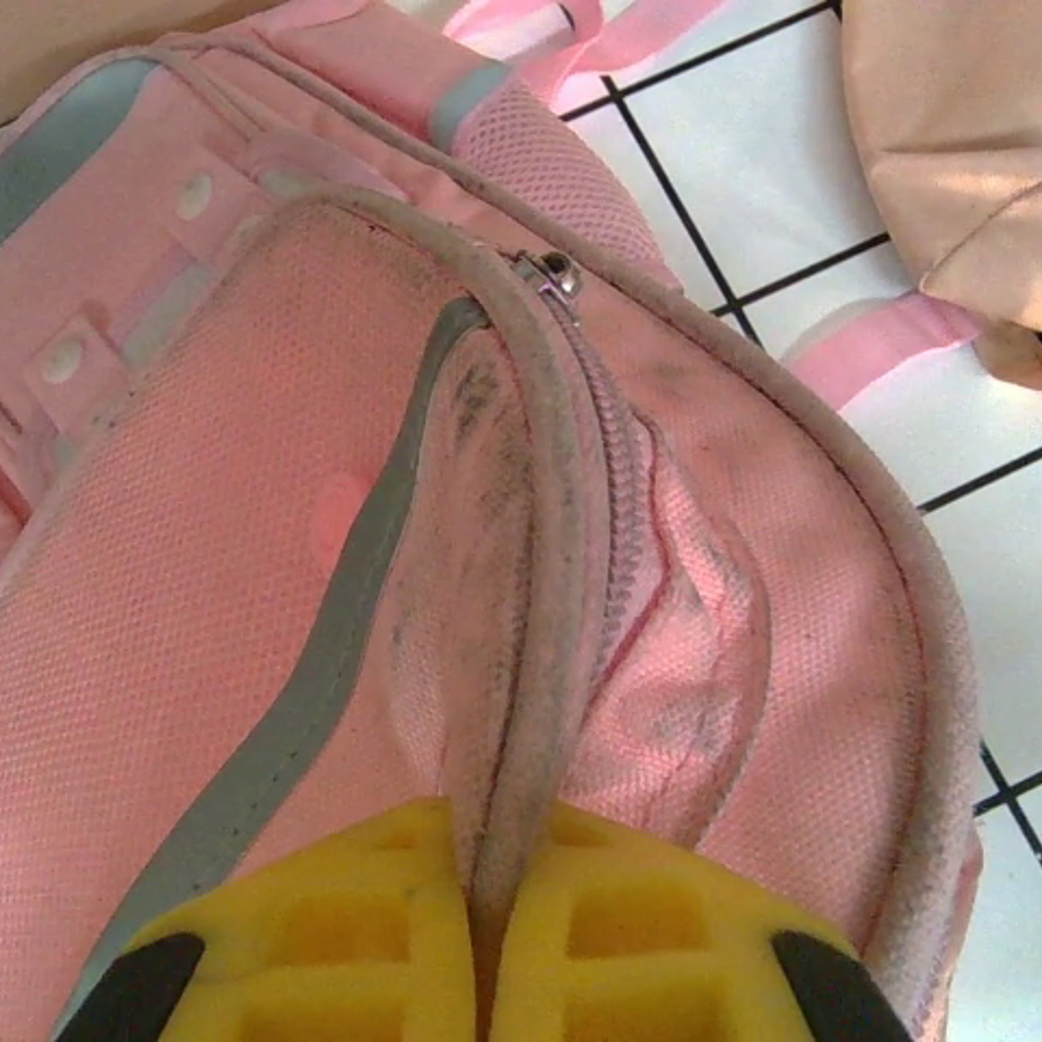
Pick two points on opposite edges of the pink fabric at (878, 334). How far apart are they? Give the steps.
True span ≈ 2.3 cm
Edge pixels: (868, 314), (896, 368)
Apparent span = √((896 − 868)² + (368 − 314)²) = 61 px
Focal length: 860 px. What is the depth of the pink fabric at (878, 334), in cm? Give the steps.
Distance from the camera = focal length × true span / apparent span = 860 × 2.3 / 61 = 32.4 cm
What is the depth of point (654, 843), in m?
0.078
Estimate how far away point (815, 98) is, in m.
0.343
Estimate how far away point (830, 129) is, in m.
0.341
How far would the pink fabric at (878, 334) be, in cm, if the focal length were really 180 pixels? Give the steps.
Distance from the camera = focal length × true span / apparent span = 180 × 2.3 / 61 = 6.8 cm
